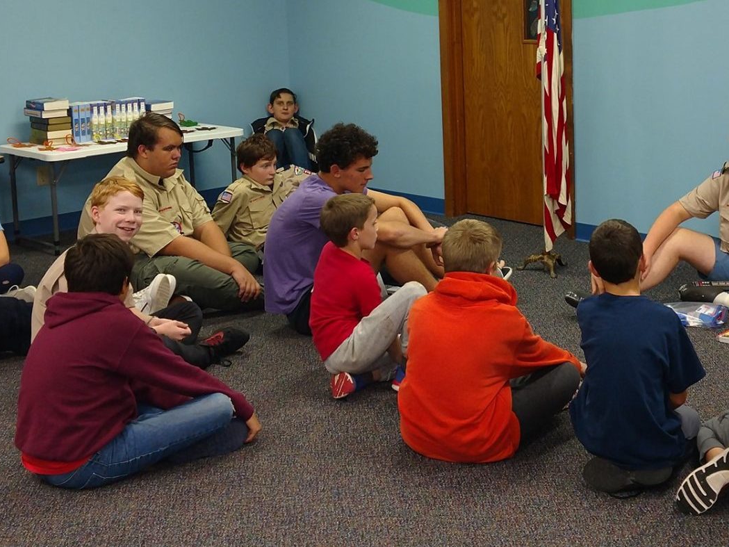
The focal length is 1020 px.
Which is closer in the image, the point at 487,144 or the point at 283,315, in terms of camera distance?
the point at 283,315

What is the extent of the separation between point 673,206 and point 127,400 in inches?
105

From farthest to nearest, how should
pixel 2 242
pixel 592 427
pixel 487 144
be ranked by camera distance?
pixel 487 144
pixel 2 242
pixel 592 427

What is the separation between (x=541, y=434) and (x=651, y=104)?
268 cm

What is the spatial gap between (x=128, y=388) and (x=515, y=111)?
3.59 metres

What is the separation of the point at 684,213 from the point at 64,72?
3.89 m

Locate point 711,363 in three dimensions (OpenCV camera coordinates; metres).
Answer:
(1.27, 0.33, 3.64)

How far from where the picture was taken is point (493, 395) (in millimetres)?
2813

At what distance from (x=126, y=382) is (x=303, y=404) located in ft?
2.55

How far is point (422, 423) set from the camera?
2922 millimetres

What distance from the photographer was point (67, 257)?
9.43ft

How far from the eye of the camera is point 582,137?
5.62 m

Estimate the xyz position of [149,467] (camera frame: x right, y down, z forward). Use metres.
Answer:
(-0.63, 0.57, 3.06)

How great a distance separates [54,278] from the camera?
346cm

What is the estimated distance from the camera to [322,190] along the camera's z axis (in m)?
4.06

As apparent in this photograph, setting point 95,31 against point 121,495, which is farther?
point 95,31

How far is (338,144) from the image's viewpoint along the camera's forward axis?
3.98 m

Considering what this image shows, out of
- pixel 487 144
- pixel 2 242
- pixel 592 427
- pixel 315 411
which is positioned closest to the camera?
pixel 592 427

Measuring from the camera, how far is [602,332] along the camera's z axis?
2601 mm

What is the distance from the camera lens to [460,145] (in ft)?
20.8

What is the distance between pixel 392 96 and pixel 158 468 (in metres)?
4.07

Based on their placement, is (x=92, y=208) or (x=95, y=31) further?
(x=95, y=31)

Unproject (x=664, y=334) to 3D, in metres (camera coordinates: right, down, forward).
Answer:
(0.77, 0.16, 2.55)
